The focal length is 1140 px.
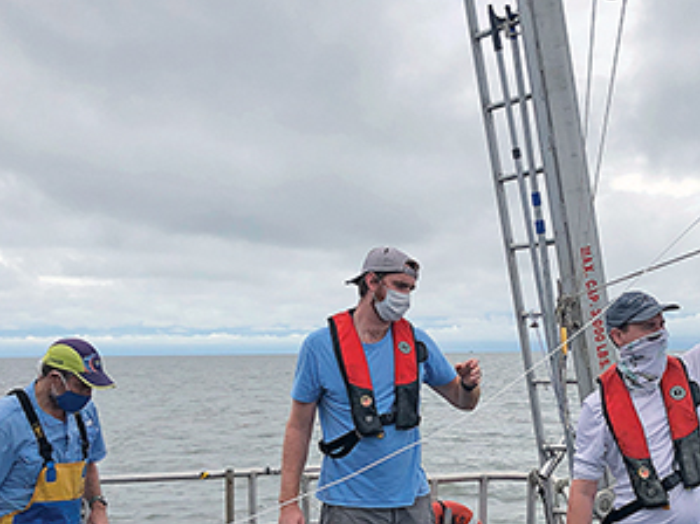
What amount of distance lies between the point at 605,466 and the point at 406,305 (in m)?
1.02

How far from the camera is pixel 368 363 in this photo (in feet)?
14.7

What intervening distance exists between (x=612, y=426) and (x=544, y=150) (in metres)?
1.49

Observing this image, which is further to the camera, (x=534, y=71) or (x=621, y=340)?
(x=534, y=71)

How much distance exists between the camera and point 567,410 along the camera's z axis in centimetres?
509

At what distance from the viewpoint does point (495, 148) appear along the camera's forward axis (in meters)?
5.44

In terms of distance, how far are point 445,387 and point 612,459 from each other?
3.01 ft

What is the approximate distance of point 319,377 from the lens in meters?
4.47

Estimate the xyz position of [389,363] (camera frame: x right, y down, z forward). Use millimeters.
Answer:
(159, 406, 4532)

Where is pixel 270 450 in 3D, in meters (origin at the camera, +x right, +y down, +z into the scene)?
(-2.13, 5.10, 30.87)

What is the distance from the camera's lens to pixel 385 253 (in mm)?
4533

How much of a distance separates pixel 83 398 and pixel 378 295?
3.99 feet

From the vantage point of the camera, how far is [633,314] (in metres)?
3.97

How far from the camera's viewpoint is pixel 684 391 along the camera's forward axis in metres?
4.00

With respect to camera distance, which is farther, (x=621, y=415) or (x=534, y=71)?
(x=534, y=71)

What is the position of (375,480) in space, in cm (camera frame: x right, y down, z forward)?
(10, 85, 440)

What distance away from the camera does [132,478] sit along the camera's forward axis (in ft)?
20.1

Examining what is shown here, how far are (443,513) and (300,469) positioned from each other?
6.25 feet

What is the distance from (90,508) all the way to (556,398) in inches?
84.8

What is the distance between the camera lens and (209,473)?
6.11 metres
